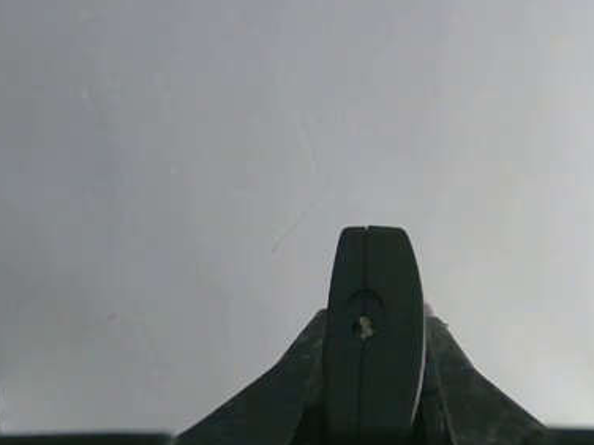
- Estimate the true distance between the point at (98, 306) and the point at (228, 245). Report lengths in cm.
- Estimated: 14.9 cm.
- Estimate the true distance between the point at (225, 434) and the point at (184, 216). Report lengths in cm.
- Estimated: 66.5 cm.
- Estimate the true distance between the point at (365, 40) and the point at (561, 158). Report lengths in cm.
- Estimated: 27.9 cm.
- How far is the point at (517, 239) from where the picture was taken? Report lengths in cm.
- Close to 80.9 cm.
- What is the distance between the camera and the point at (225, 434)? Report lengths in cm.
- 8.0 cm, roughly.
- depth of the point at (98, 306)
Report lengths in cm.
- 75.0 cm from the camera.
